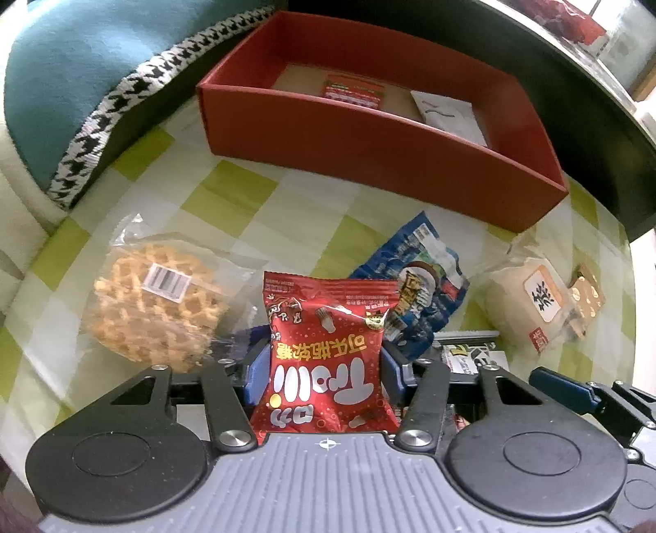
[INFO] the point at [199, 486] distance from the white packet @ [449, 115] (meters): 0.323
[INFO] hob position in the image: hob not visible
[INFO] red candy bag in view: yes
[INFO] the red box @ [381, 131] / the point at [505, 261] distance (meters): 0.120
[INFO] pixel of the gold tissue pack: not found
